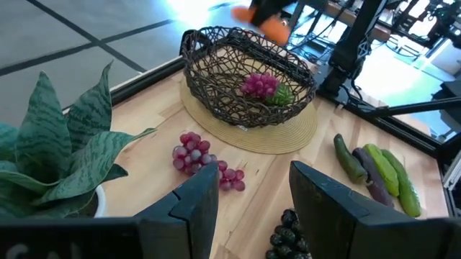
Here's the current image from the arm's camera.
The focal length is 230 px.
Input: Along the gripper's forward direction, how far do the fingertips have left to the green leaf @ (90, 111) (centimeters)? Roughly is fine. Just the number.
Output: 12
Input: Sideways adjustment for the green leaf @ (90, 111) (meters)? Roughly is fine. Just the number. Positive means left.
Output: 0.15
